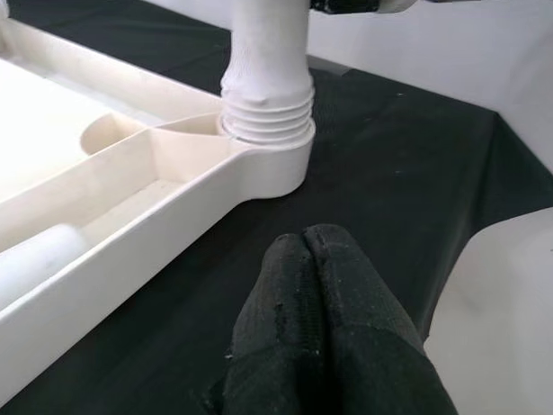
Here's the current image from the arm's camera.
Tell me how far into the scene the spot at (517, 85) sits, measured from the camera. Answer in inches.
13.4 in
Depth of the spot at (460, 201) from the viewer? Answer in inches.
10.3 in
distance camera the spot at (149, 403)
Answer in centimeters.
14.2 cm
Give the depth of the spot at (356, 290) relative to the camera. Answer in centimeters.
6.7 cm
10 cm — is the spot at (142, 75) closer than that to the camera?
no
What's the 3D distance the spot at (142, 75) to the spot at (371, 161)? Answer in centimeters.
18.4 cm
